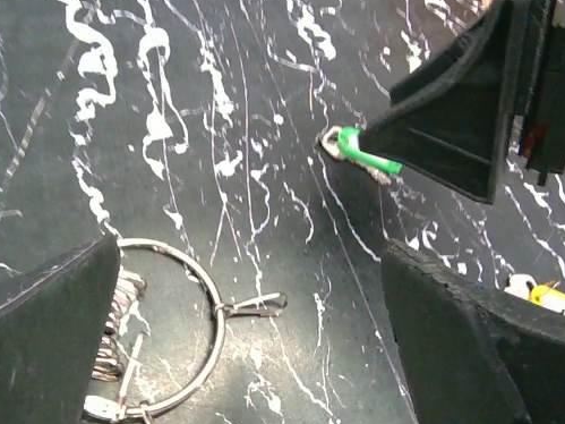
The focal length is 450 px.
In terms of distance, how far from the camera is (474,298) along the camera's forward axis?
95mm

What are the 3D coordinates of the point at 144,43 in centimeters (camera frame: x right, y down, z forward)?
(-9.3, -11.3, 28.8)

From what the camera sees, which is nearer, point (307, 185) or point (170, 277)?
point (170, 277)

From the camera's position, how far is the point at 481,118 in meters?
0.211

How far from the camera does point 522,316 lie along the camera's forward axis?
8.5 centimetres

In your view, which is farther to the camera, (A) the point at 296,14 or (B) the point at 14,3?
(A) the point at 296,14

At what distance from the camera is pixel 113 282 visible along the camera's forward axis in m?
0.145

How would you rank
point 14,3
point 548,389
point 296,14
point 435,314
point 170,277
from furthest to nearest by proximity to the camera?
1. point 296,14
2. point 14,3
3. point 170,277
4. point 435,314
5. point 548,389

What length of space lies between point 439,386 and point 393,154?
16.8 cm

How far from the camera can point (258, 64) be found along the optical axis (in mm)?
313

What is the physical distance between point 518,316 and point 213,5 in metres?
0.314

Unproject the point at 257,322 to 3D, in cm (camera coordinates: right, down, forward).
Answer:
(-1.3, 5.5, 22.6)

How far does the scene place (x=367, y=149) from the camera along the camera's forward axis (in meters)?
0.263

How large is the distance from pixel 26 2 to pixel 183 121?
13.4 cm

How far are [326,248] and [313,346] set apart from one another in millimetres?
56

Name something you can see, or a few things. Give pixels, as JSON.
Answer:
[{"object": "silver keyring", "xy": [195, 294]}]

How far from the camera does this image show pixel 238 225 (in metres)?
0.247

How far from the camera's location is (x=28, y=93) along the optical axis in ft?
0.795
